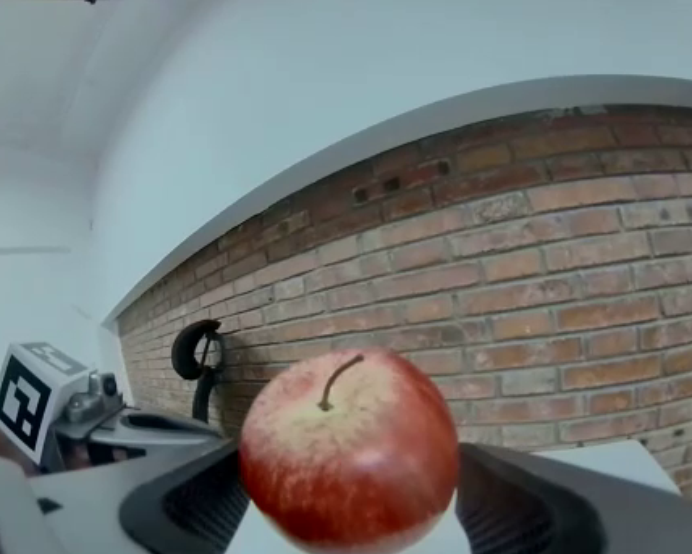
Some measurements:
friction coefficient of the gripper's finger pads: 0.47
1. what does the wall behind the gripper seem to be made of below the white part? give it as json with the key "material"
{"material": "brick"}
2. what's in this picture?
a gripper is holding up a round object with a stem in front of a wall, with a black and white marker cube off to the left.
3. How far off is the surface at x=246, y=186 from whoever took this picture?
about 55.5 centimeters
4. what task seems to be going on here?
picking up a piece of fruit
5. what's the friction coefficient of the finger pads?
0.47
